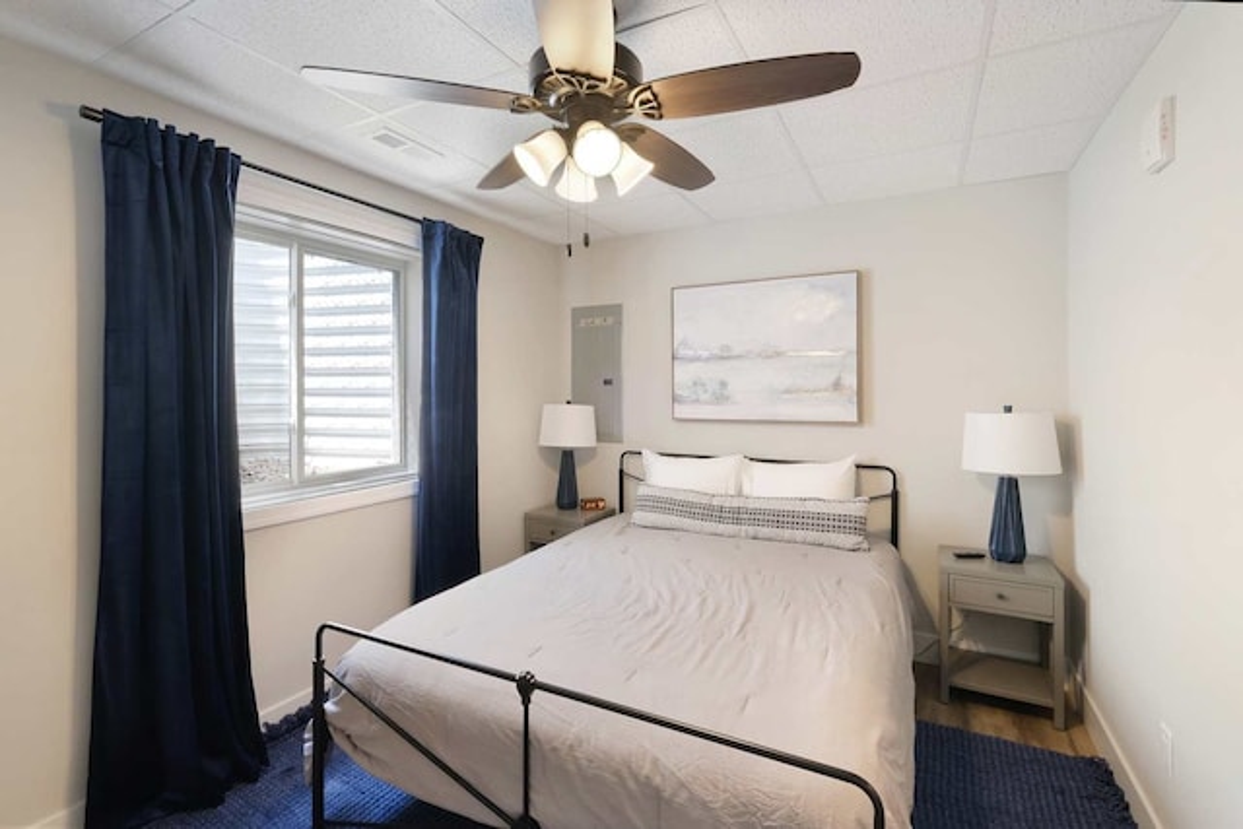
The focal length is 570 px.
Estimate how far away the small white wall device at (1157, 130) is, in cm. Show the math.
Edges: (1160, 99), (1158, 173)
True size ≈ 21.7 cm
Size in the image = √((1160 - 1158)² + (173 - 99)²) = 74 px
Distance from the camera = focal length × true size / size in the image = 570 × 21.7 / 74 = 167.1 cm
